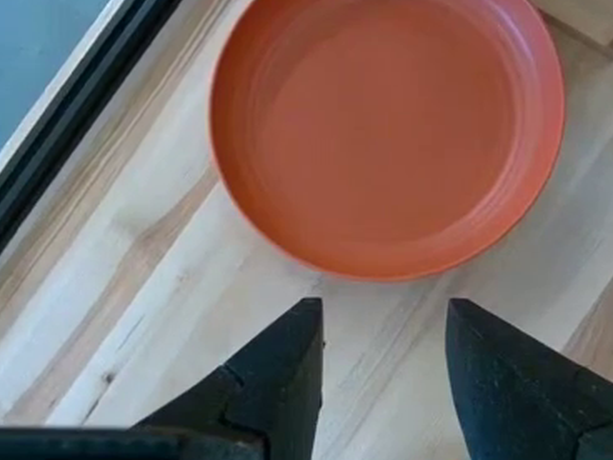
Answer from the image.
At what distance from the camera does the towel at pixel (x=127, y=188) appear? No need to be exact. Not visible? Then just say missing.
missing
If you measured straight from the surface at (x=109, y=367) to the surface at (x=130, y=240) with a ruler, what would you get? No need to be exact.
8 cm.
At which pixel can you see an orange-red plate, and how far away, in cm? Not visible? Then just say missing.
(x=388, y=99), 32 cm
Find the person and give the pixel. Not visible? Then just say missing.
missing
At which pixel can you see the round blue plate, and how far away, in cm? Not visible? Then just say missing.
missing
